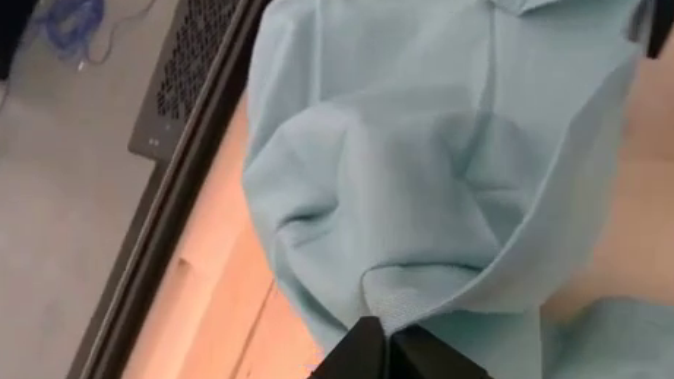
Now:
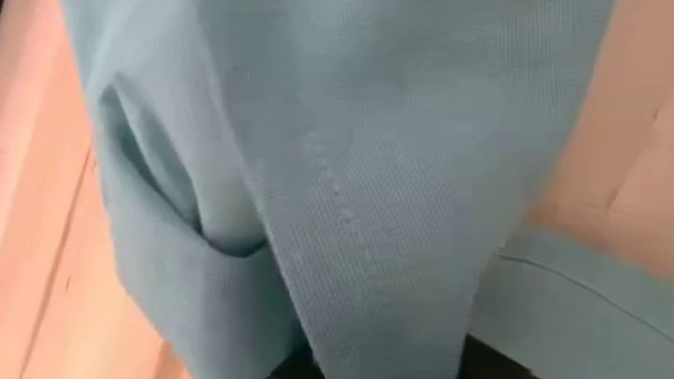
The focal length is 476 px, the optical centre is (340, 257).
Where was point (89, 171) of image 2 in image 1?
[273, 295]
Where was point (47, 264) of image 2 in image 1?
[233, 356]
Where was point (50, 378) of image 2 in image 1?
out of view
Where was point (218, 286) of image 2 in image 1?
out of view
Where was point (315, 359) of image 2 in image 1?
on the gripper
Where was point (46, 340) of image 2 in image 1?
out of view
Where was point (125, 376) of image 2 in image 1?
out of view
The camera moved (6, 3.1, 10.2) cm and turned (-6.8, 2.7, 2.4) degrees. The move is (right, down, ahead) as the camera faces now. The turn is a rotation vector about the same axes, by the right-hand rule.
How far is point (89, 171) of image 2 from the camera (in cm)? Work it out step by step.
Match in image 1: (273, 295)
Lens distortion: small
Corrected for the turn = (273, 295) rotated by (6.8, -2.7, -2.4) degrees = (251, 242)
Disparity in x = 251 - 89 = 162 px
Pixels from centre = 251 - 340 = -89 px
Depth = (focal length * move right - pixels from centre * move ahead) / disparity = (476 * 6 - (-89) * 10.2) / 162 = (2856 - (-907.8)) / 162 = 3763.8 / 162 = 23.2 cm
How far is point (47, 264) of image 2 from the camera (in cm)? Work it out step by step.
Match in image 1: (233, 356)
Lens distortion: small
Corrected for the turn = (233, 356) rotated by (6.8, -2.7, -2.4) degrees = (214, 304)
Disparity in x = 214 - 47 = 167 px
Pixels from centre = 214 - 340 = -126 px
Depth = (focal length * move right - pixels from centre * move ahead) / disparity = (476 * 6 - (-126) * 10.2) / 167 = (2856 - (-1285.2)) / 167 = 4141.2 / 167 = 24.8 cm
